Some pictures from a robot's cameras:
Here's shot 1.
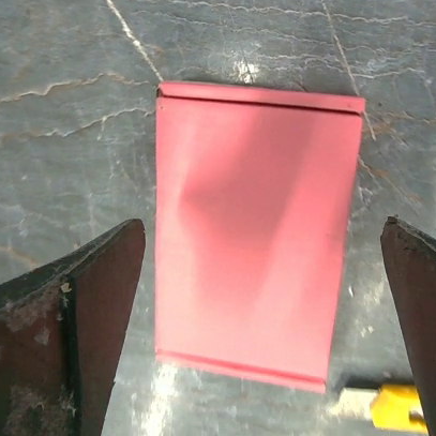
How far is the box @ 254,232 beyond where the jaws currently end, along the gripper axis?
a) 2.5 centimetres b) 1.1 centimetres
b) 1.1 centimetres
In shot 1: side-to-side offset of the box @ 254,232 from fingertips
0.3 centimetres left
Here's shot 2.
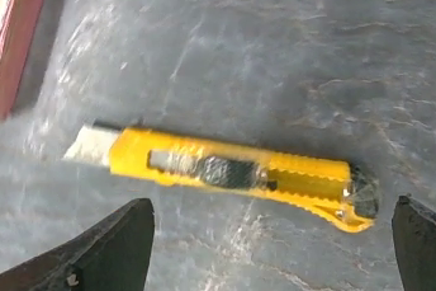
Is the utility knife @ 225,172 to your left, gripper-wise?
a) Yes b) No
a) Yes
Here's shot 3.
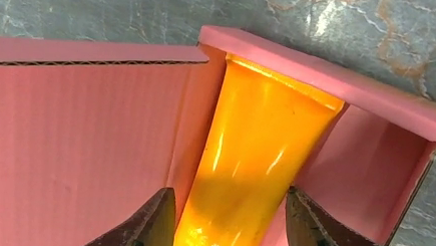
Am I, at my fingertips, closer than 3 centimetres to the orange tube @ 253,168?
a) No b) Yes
b) Yes
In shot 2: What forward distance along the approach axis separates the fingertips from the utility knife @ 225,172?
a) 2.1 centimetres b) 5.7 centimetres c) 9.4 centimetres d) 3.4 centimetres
b) 5.7 centimetres
